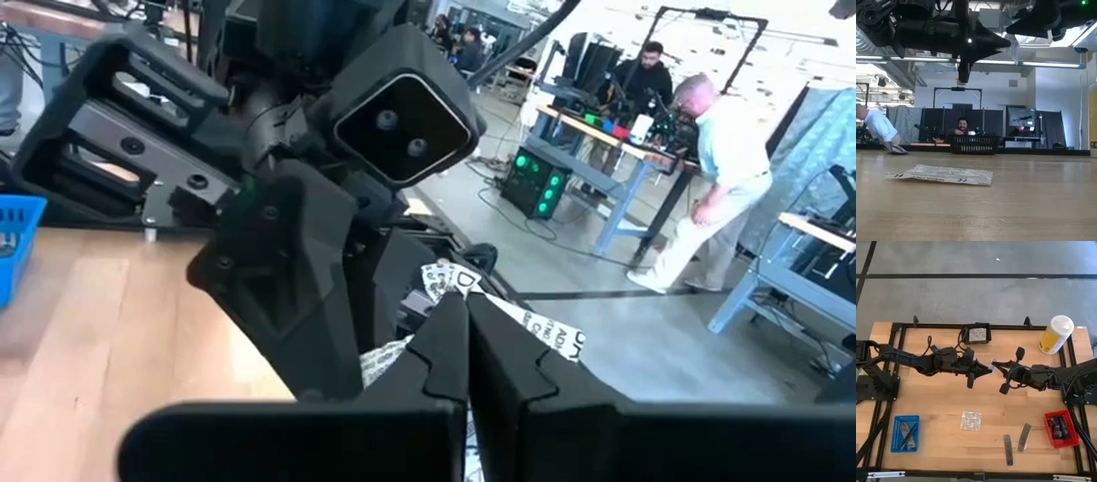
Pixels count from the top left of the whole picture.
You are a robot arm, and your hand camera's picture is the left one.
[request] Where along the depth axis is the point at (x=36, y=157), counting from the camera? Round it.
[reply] about 13 centimeters
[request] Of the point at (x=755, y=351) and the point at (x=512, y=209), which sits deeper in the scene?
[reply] the point at (x=512, y=209)
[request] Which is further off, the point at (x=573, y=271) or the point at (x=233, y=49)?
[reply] the point at (x=573, y=271)
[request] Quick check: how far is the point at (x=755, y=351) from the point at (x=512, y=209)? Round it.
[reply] about 195 centimeters
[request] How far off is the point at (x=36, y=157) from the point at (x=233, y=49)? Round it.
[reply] about 12 centimeters
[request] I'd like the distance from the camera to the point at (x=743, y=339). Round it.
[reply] about 277 centimeters
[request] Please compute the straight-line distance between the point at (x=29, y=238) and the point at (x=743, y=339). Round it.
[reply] about 345 centimeters
